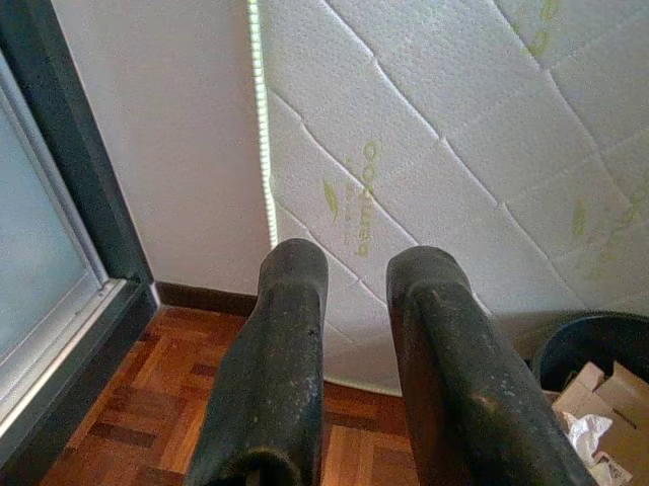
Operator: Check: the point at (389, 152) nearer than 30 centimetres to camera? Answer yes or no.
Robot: No
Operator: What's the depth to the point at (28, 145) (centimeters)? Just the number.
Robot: 65.2
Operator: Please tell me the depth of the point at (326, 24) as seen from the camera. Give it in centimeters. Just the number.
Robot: 37.5
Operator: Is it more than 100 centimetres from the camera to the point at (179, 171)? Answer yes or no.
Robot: No
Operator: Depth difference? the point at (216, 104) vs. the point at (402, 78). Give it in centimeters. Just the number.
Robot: 19.7
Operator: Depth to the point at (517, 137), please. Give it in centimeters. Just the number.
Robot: 40.8
